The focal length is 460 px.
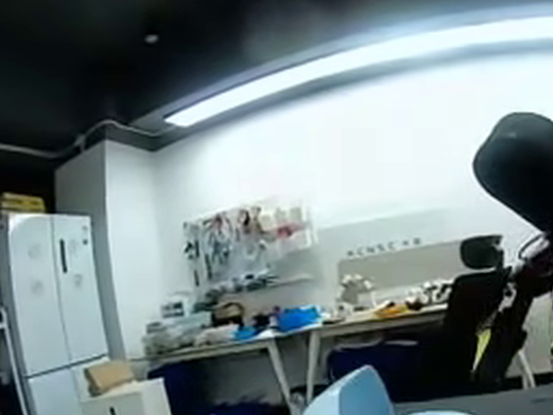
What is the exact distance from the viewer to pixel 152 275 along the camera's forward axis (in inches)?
150.92

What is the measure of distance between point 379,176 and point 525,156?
2985 mm

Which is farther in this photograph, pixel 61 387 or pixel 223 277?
pixel 223 277

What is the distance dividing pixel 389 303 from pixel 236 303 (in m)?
1.277

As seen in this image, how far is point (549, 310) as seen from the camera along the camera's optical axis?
8.210ft

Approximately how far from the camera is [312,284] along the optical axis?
3.258 m

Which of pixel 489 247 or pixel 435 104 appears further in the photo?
pixel 435 104

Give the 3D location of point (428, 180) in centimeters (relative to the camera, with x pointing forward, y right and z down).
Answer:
(300.5, 102.1, -20.0)

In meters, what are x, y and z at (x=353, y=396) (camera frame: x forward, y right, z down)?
(0.101, 0.017, 0.045)

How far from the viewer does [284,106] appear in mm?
3646

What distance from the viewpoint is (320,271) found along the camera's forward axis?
324.1 cm

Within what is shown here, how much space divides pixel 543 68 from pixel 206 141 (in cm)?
271.7

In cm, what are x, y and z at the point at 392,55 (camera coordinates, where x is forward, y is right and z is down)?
(289.0, 68.5, -103.9)

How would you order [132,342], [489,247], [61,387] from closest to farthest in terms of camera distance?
[489,247] < [61,387] < [132,342]

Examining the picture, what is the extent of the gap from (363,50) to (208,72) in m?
1.239

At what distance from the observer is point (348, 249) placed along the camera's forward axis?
3166mm

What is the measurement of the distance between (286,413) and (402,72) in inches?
100.50

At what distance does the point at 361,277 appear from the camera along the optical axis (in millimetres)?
3063

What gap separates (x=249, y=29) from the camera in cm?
332.8

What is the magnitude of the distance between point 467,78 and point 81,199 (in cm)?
319.7

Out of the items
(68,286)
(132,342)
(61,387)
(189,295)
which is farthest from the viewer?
(189,295)

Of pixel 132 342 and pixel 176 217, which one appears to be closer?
pixel 132 342

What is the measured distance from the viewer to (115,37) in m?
3.480
